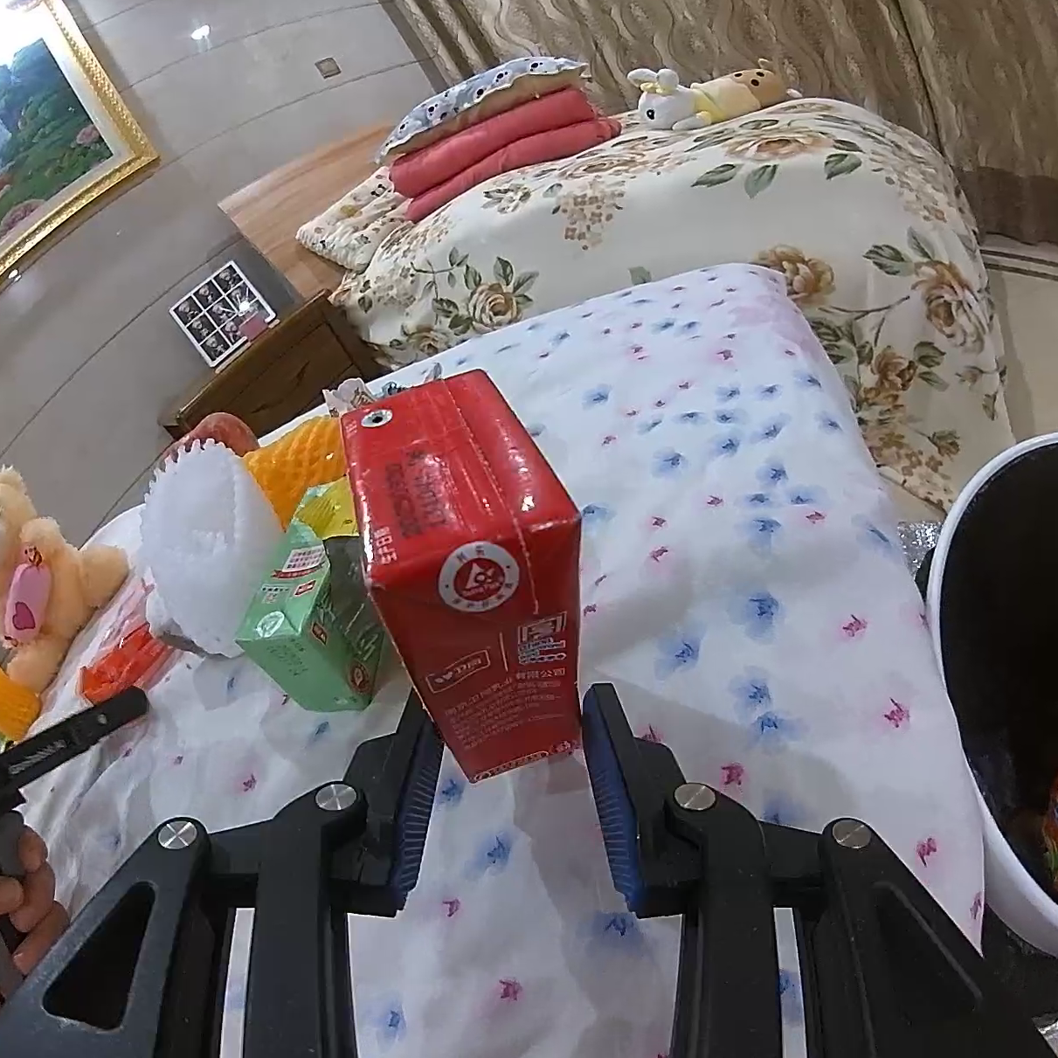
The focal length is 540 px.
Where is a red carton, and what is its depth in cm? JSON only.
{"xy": [470, 527], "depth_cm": 7.4}
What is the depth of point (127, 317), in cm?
121.0
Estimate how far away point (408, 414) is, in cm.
9.8
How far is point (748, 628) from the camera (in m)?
0.143
